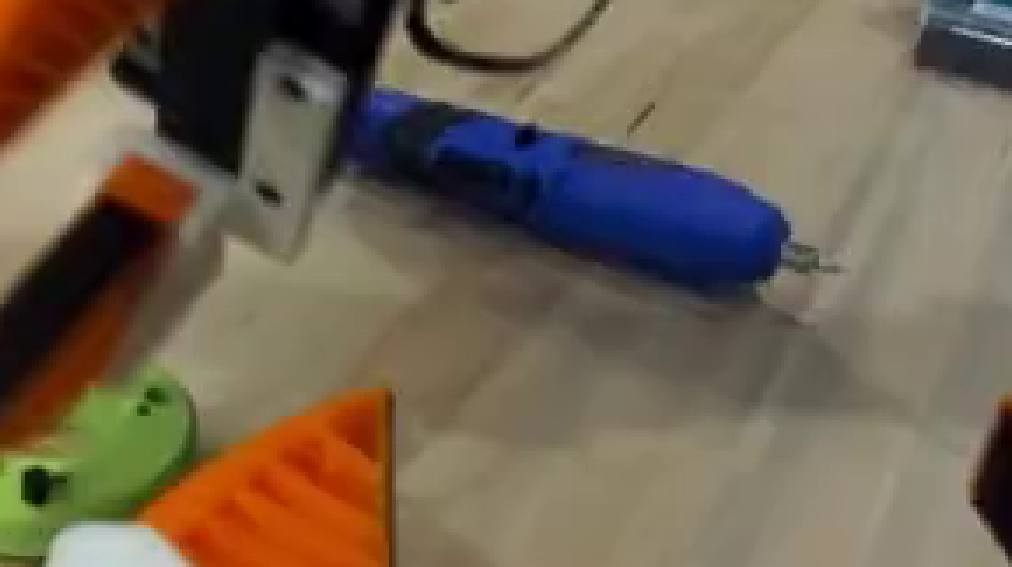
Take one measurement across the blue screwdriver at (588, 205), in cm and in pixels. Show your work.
Physical span ≈ 4.4 cm
Edges: (576, 248), (605, 147)
Span in the image = √((605 - 576)² + (248 - 147)²) = 105 px
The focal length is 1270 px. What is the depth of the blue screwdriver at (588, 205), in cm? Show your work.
Depth = focal length × physical span / span in the image = 1270 × 4.4 / 105 = 53.2 cm
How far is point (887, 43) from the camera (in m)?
0.786
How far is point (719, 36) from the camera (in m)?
0.765
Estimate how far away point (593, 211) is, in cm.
52.7
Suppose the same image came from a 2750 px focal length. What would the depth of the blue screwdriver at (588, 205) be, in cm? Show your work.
Depth = focal length × physical span / span in the image = 2750 × 4.4 / 105 = 115.2 cm
